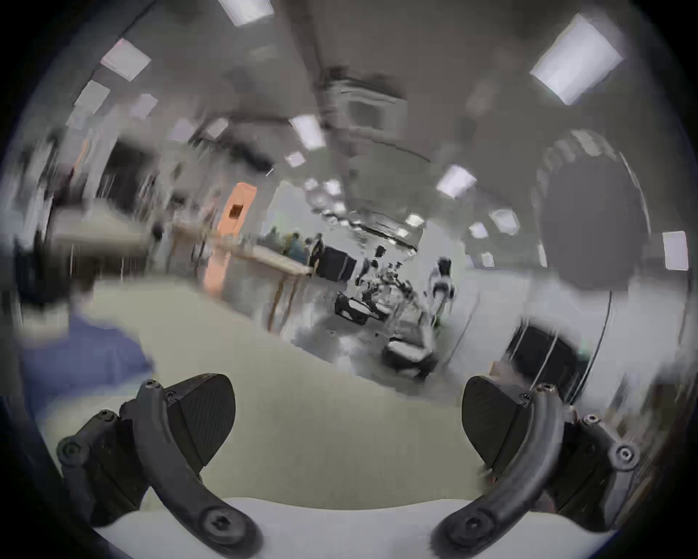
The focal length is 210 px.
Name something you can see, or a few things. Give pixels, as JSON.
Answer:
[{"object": "blurred blue cloth", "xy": [82, 352]}]

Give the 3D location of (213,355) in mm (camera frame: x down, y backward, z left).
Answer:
(285, -635, 510)

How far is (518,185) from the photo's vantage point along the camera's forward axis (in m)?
4.222

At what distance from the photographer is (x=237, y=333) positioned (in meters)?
0.879

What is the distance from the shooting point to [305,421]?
556 millimetres

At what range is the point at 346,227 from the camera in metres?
8.625

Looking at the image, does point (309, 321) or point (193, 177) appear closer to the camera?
point (309, 321)

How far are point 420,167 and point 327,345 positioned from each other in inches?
249.19

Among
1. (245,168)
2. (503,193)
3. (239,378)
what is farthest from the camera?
(245,168)

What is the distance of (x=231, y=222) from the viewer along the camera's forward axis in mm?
6688

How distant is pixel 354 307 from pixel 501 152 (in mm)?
5169

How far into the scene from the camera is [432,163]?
5473 millimetres

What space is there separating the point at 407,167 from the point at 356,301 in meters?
5.274

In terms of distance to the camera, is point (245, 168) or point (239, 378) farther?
point (245, 168)

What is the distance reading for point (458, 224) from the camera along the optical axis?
17.909 ft

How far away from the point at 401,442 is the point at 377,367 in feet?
5.815

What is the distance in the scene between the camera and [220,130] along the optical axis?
4789mm

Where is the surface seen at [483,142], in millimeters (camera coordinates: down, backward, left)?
(-3348, -3566, -3270)
